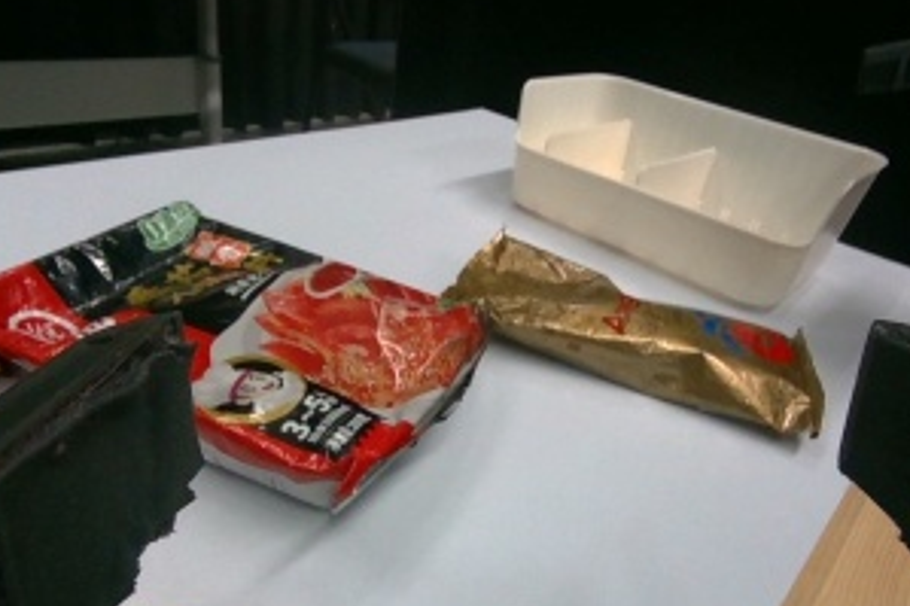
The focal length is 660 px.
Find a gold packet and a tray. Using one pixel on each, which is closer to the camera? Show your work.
Gold packet: at (640, 330), depth ≈ 32.8 cm
Tray: at (695, 181), depth ≈ 51.3 cm
Depths: 32.8 < 51.3
Answer: gold packet
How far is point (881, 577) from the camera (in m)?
0.264
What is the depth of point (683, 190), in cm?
50.2
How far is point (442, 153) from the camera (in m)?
0.609
